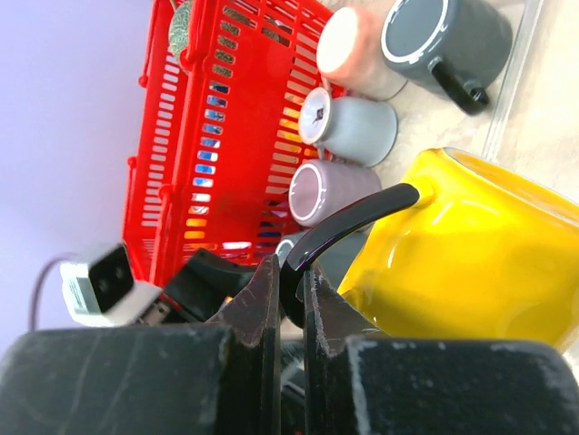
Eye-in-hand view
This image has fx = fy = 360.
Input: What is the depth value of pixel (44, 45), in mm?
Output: Roughly 665 mm from the viewpoint.
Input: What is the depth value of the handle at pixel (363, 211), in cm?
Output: Roughly 11.8 cm from the viewpoint.
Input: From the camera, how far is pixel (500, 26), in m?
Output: Its depth is about 0.315 m.
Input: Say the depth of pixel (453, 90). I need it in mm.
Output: Close to 306 mm.
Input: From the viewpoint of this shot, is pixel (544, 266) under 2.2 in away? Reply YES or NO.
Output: NO
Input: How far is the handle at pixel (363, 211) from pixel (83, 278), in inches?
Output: Approximately 8.4 in.
